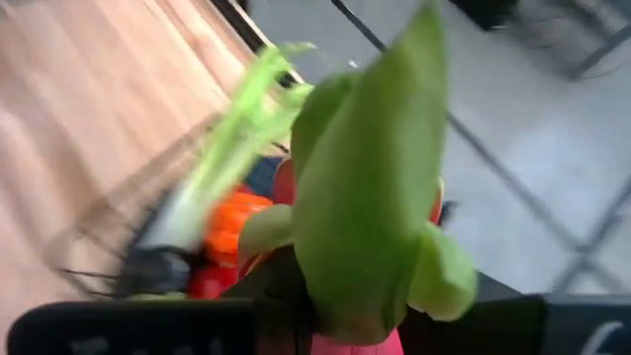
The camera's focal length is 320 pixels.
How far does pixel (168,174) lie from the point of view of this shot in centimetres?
45.1 cm.

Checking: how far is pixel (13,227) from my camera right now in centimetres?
37.7 cm.

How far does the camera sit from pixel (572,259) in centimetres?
161.3 cm.

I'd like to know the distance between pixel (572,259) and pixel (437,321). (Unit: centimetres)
203.6 cm.

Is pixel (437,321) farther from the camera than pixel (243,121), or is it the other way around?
Pixel (243,121).

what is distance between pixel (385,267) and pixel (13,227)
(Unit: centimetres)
49.2 cm.

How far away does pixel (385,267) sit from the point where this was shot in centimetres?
7.1 cm.

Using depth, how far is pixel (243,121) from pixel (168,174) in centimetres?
18.0 cm.

